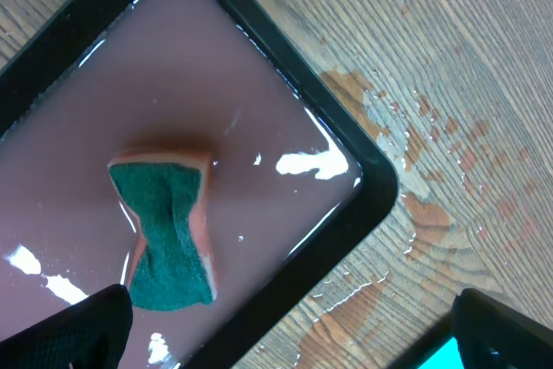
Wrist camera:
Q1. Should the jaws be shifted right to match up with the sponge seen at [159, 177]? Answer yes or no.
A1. No.

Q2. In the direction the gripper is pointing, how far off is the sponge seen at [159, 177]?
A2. That'd be 9.0 centimetres.

